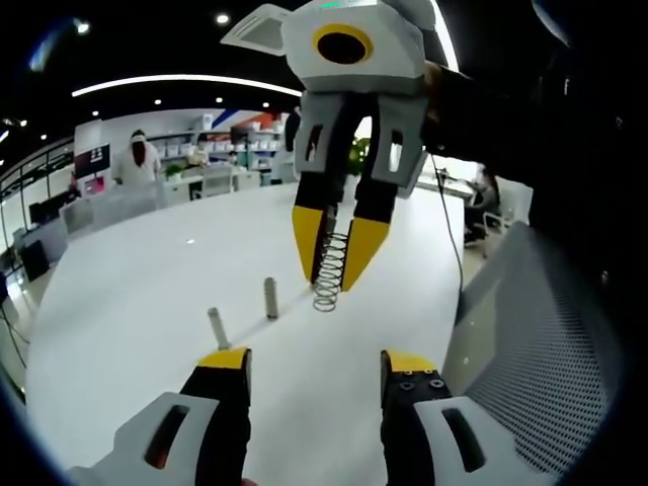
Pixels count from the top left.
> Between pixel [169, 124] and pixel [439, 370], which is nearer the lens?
pixel [439, 370]
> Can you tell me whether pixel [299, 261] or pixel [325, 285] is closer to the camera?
pixel [325, 285]
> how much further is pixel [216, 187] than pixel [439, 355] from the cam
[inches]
96.8
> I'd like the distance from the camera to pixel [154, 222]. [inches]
26.3
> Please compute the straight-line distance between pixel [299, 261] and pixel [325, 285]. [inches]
11.1
